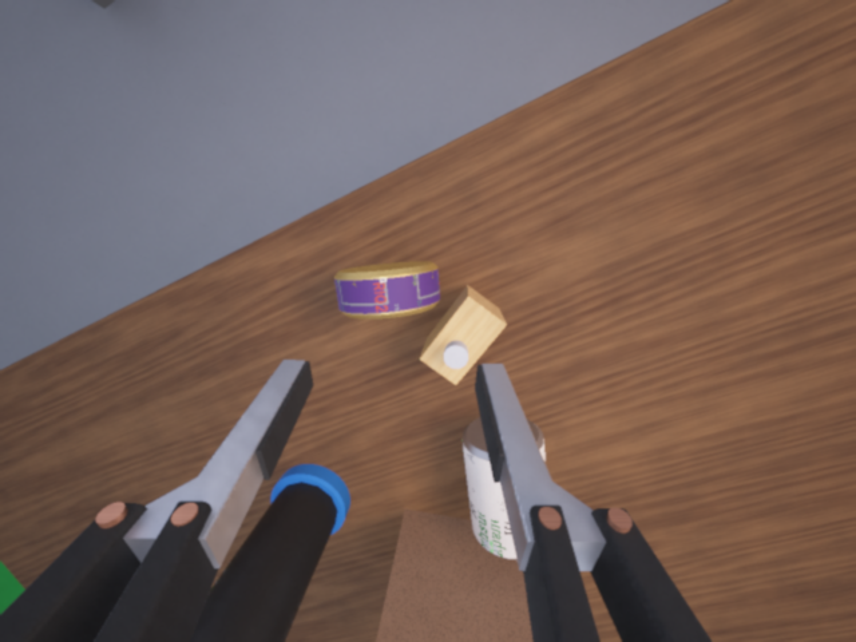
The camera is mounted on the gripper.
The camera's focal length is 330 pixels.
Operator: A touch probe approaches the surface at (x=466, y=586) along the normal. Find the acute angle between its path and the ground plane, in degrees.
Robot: 0°
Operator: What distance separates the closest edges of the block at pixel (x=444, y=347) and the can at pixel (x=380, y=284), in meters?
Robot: 0.015 meters
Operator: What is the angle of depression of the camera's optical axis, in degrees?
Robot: 74°
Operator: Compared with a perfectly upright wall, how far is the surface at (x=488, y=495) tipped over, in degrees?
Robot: 61°
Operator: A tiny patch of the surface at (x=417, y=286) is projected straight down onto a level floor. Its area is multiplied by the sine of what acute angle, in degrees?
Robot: 45°
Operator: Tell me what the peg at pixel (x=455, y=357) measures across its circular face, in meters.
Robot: 0.019 meters
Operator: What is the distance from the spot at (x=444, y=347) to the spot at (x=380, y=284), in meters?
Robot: 0.075 meters
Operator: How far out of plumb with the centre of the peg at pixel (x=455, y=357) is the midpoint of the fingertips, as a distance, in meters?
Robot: 0.045 meters
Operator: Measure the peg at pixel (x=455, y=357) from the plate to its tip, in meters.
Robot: 0.014 meters
